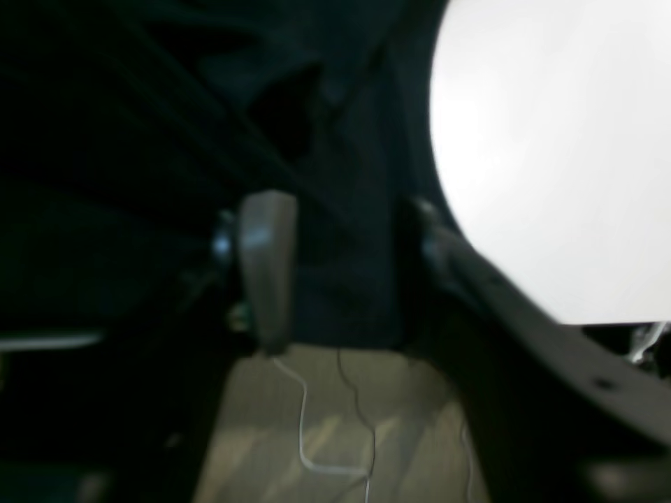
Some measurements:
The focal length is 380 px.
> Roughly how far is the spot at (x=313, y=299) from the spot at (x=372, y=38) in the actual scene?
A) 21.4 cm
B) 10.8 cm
B
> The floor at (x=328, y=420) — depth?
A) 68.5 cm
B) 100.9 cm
B
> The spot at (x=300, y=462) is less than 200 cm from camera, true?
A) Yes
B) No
A
